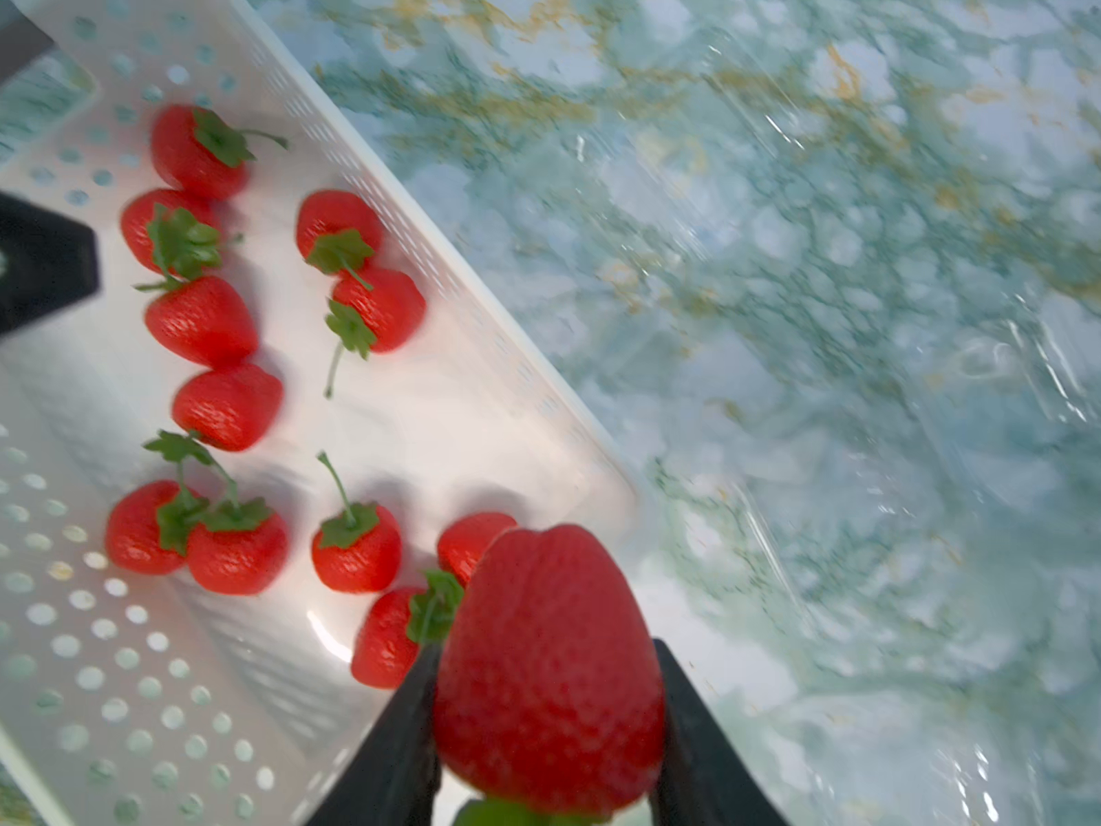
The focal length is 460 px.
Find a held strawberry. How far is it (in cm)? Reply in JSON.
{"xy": [550, 642], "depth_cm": 7.5}
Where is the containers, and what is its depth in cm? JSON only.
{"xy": [1050, 372], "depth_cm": 27.3}
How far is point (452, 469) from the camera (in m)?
0.245
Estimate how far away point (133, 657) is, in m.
0.206
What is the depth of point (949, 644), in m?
0.251
